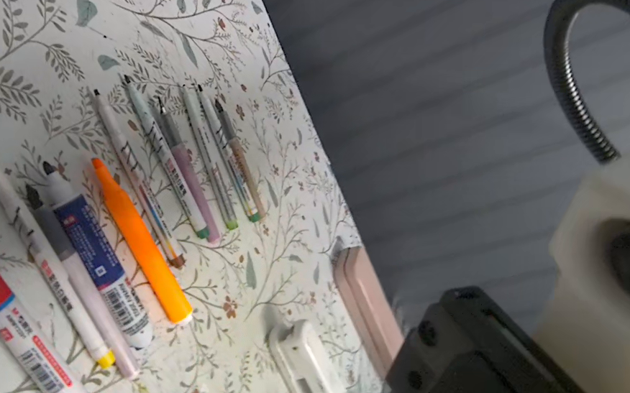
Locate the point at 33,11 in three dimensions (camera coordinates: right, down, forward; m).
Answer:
(-0.185, -0.114, 0.289)

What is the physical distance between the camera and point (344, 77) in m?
0.759

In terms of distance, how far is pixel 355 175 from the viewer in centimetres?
80.6

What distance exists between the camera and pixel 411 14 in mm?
704

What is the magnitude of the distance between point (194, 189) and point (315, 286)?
0.733 ft

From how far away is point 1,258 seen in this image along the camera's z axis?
235 mm

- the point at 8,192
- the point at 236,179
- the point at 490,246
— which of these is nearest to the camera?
the point at 8,192

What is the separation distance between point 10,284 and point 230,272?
0.203 metres

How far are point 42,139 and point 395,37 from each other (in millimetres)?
561

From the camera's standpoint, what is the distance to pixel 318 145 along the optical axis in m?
0.724

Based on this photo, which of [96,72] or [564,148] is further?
[564,148]

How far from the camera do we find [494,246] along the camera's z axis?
2.589 ft

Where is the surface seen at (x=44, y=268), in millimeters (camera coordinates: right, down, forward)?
(-147, 36, 249)

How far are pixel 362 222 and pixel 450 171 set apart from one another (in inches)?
6.32

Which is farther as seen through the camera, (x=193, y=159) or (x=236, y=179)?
(x=236, y=179)

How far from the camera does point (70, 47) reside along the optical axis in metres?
0.312

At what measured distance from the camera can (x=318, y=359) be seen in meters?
0.443

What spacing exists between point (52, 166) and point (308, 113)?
55.3 centimetres

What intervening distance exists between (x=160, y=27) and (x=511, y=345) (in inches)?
14.97

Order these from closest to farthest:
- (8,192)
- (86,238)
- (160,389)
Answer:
1. (8,192)
2. (86,238)
3. (160,389)

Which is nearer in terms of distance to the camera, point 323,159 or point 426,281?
point 323,159

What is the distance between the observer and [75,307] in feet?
0.851

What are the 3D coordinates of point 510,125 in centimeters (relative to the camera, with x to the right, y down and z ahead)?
(27.2, -9.8, 72.4)
